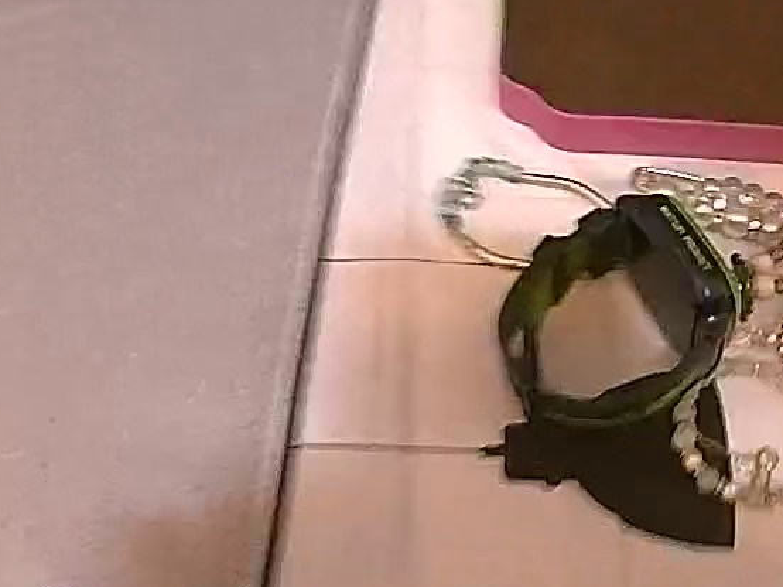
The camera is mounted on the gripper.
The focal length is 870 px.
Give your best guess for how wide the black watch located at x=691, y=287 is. 2.7 inches
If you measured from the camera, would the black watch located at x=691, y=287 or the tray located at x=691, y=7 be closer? the black watch
